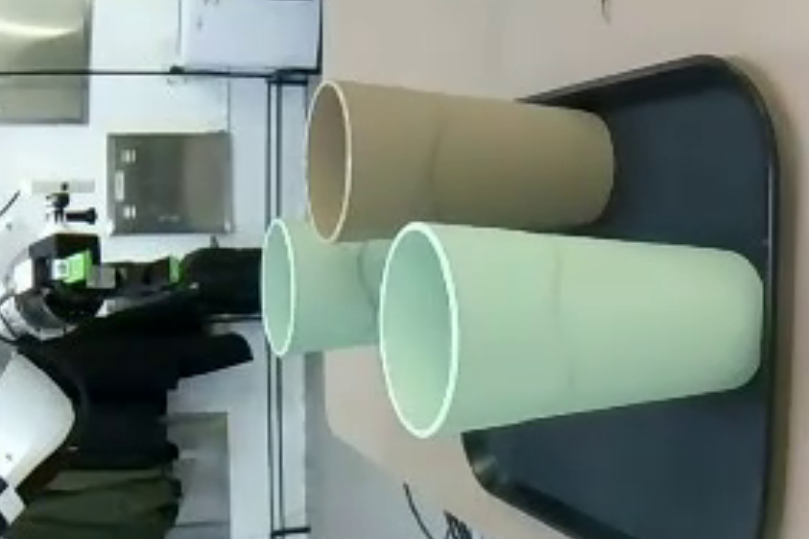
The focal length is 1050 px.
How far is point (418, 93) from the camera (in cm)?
52.8
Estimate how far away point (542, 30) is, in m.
0.638
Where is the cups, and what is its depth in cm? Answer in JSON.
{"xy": [585, 332], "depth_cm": 40.9}
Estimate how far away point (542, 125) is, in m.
0.548
